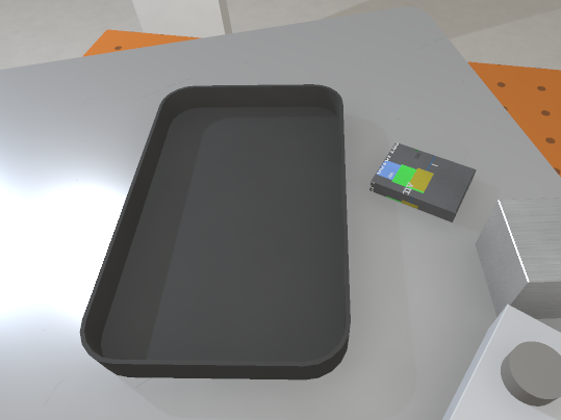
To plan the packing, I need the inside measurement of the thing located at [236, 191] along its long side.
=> About 20.9cm
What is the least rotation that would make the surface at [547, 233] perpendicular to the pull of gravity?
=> About 0 degrees
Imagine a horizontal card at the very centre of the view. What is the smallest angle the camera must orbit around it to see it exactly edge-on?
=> About 51 degrees
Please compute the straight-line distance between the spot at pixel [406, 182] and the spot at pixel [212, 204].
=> About 12.6cm
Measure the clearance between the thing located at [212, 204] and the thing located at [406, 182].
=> About 1.7cm
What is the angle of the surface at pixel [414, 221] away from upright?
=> About 90 degrees
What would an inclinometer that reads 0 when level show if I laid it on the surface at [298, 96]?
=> About 90 degrees
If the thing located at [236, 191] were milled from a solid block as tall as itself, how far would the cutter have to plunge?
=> About 1.9cm
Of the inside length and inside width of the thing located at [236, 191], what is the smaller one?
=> About 12.9cm
